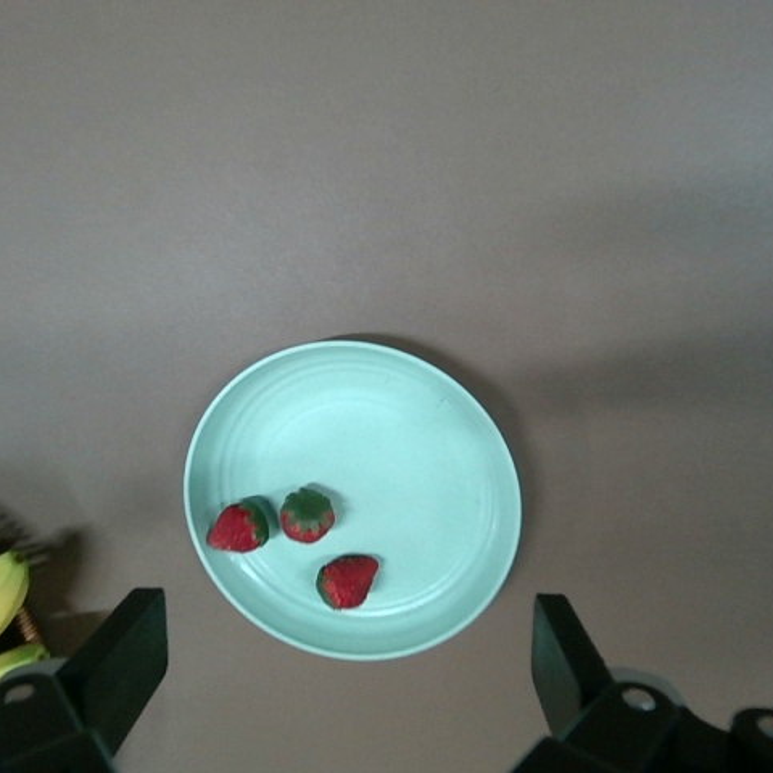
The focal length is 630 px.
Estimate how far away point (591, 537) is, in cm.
37.1
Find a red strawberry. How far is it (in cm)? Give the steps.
Position in the image: (343, 578)
Endpoints: (333, 608), (355, 554)
Size in the image = √((355 - 333)² + (608 - 554)²) = 58 px
True size ≈ 3.4 cm
Depth = focal length × true size / size in the image = 630 × 3.4 / 58 = 36.9 cm
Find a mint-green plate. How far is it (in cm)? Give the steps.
Position in the image: (358, 419)
Endpoints: (186, 500), (519, 500)
Size in the image = 519 - 186 = 333 px
True size ≈ 19.7 cm
Depth = focal length × true size / size in the image = 630 × 19.7 / 333 = 37.3 cm
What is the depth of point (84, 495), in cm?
41.4
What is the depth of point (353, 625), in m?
0.40
